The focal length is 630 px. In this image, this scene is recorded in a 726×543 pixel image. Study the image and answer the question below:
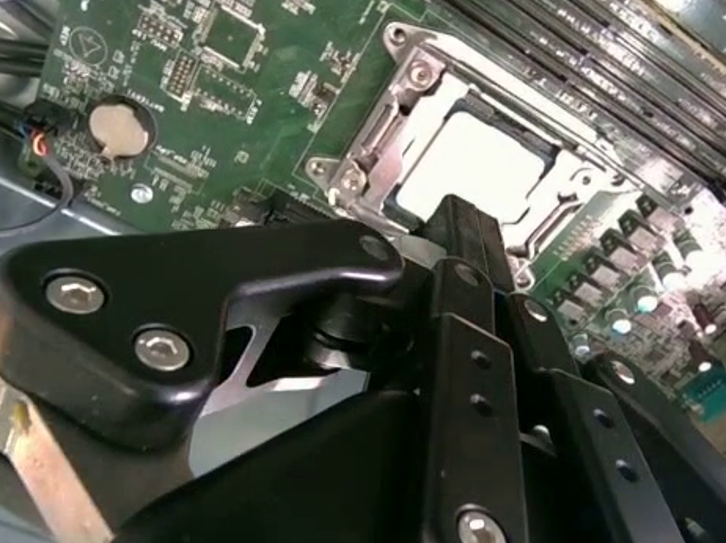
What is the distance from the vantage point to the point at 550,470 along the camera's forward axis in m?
0.09

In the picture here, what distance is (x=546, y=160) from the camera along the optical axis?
0.702 feet

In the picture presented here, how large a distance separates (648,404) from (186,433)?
0.08 meters

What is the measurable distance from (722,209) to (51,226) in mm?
249

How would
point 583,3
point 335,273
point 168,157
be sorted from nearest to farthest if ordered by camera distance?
point 335,273 < point 583,3 < point 168,157

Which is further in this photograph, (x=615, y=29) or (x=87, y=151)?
(x=87, y=151)

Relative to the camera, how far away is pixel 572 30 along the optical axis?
0.623 feet

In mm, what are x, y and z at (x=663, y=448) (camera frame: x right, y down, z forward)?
(49, 29, 97)

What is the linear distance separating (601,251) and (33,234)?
0.691 feet

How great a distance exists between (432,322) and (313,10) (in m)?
0.14

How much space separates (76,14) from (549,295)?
198 mm

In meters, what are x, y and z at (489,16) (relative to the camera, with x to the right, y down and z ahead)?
(0.039, -0.078, 0.189)

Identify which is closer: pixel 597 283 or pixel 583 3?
pixel 583 3

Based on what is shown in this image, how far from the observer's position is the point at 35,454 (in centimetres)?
7.4

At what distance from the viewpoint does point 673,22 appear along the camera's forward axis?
0.609 ft

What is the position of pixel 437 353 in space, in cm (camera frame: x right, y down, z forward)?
(1.1, 1.2, 8.9)

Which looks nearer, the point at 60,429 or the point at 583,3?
the point at 60,429

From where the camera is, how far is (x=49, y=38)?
22.3cm

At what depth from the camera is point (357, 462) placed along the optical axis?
0.07m

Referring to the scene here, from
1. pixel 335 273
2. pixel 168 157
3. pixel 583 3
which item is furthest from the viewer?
pixel 168 157

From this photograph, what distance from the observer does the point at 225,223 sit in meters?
0.25

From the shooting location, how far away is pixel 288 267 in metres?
0.10

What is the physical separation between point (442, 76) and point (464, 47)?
0.45 inches
